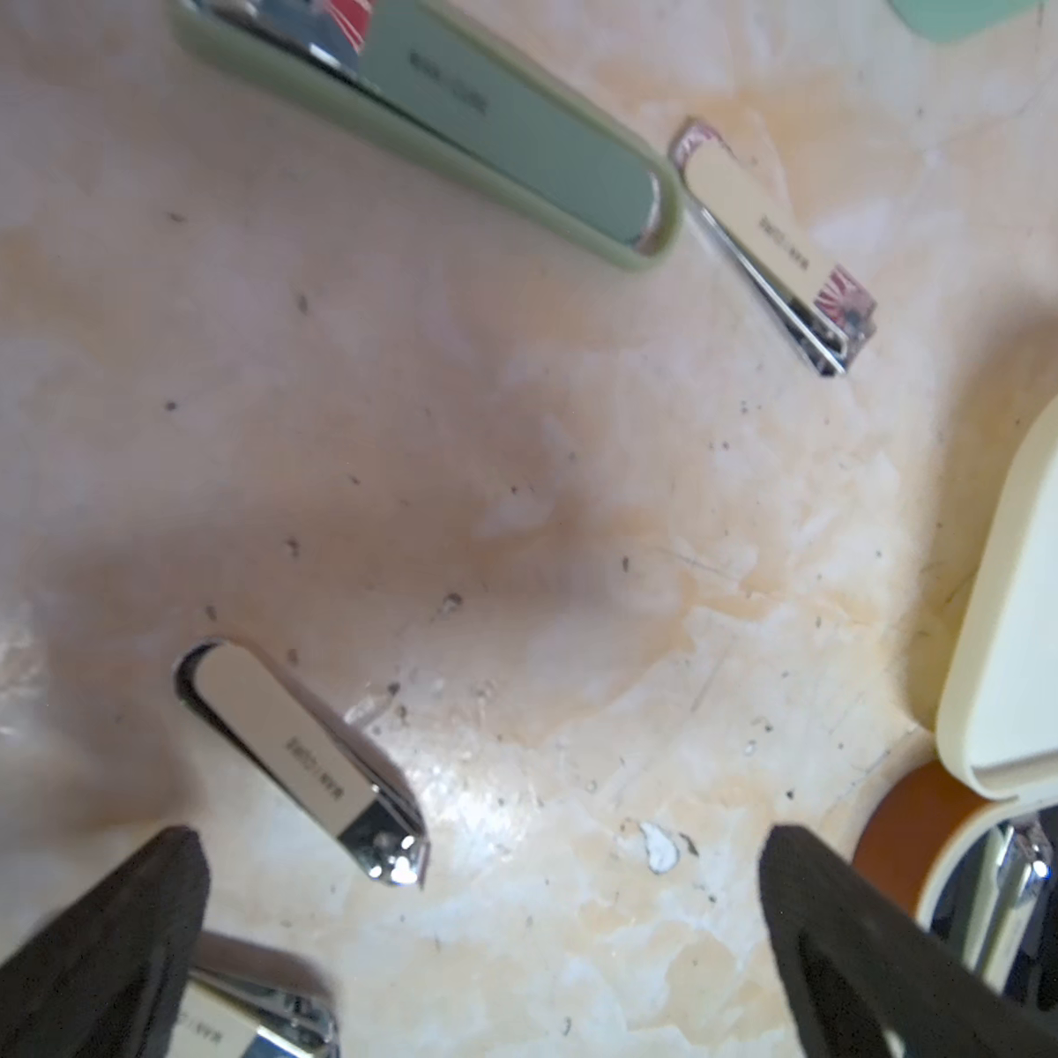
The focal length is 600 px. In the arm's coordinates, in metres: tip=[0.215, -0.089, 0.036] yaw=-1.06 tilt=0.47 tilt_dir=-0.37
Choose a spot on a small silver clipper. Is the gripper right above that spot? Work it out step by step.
Small silver clipper: at (302, 761)
Going straight down, the gripper lands at: (432, 772)
Gap right in the image ≈ -0.024 m
Gap up in the image ≈ 0.011 m
Image right, in the arm's axes = (cos(yaw), sin(yaw)) = (cos(-1.06), sin(-1.06)) = (0.489, -0.872)
Image up, in the arm's axes = (-sin(yaw), cos(yaw)) = (0.872, 0.489)
Move = gap right · image right + gap up · image up = -0.024 · (0.489, -0.872) + 0.011 · (0.872, 0.489) = (-0.002, 0.026) m
Goal = tip + move = (0.215, -0.089) + (-0.002, 0.026) = (0.213, -0.063) m
Distance to move = √((-0.002)² + 0.026²) = 0.026 m
Lined up (within 0.02 m)? 0.026 ≥ 0.02, so no
